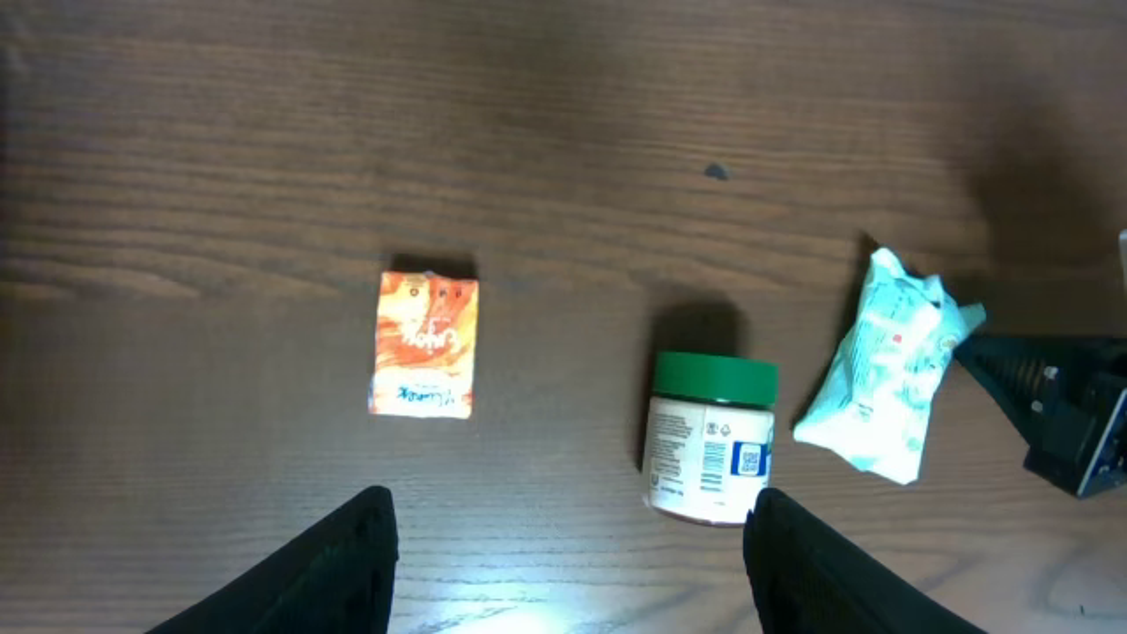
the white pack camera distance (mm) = 339
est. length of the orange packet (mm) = 74
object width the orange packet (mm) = 51
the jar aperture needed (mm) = 63
